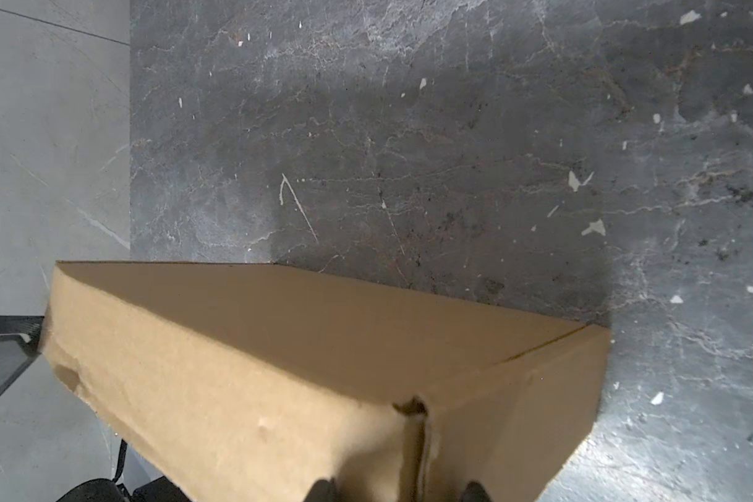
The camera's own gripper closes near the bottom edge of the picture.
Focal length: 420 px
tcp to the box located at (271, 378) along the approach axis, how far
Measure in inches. 0.9 in
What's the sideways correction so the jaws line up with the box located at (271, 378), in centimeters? left by 3.2 cm
